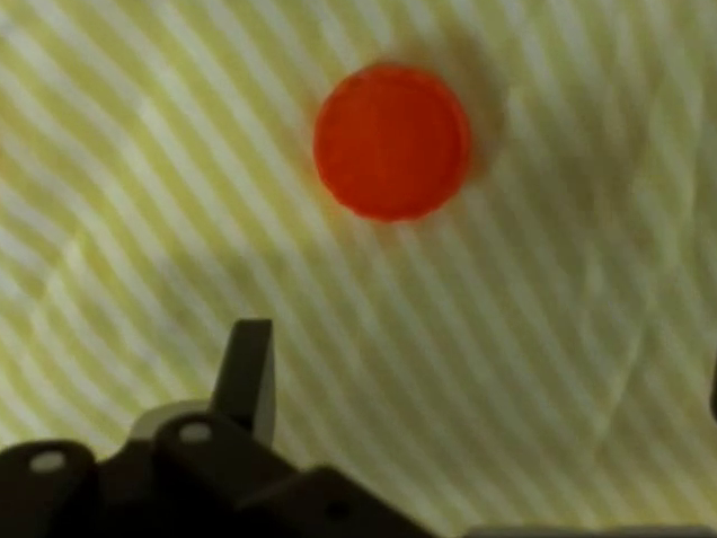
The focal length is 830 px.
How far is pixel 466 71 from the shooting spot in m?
0.158

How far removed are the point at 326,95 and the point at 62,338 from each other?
0.259ft

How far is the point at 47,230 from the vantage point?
169 mm

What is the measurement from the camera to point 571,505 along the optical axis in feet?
0.669

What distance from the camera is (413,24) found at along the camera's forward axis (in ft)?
0.504

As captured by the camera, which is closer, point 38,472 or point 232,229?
point 38,472

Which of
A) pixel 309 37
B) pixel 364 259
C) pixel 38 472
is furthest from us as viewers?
pixel 364 259

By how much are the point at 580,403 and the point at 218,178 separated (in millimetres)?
96

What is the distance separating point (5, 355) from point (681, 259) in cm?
14.8

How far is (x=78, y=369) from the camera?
18.3cm

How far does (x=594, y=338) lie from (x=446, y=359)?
3.3cm

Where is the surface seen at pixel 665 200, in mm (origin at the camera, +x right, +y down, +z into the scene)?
(63, -14, 170)

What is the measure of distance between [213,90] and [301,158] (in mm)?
22

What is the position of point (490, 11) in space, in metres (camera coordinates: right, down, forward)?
(0.025, -0.048, 0.153)

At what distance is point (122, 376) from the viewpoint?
0.605 ft

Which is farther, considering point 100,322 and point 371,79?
point 100,322

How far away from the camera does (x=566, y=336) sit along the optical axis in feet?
0.603

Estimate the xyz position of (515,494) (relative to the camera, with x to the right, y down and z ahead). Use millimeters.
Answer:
(38, 54, 202)

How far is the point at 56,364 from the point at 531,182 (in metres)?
0.110

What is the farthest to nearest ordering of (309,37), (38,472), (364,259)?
(364,259)
(309,37)
(38,472)

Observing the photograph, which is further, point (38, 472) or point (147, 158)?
point (147, 158)

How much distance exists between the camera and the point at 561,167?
16.6 centimetres

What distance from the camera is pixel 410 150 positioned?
6.35 inches
